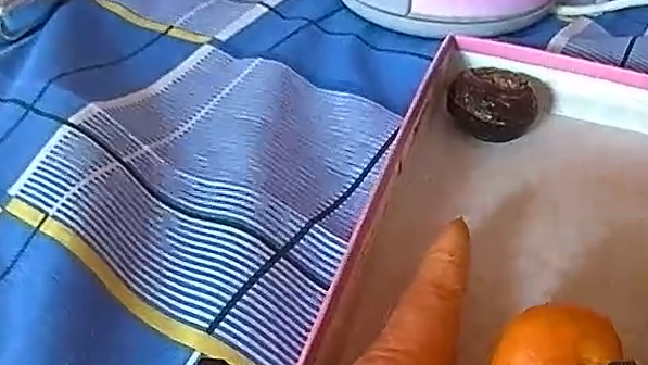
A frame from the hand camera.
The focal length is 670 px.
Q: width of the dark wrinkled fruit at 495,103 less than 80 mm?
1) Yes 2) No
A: 1
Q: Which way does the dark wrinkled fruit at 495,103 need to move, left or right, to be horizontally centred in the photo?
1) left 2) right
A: 1
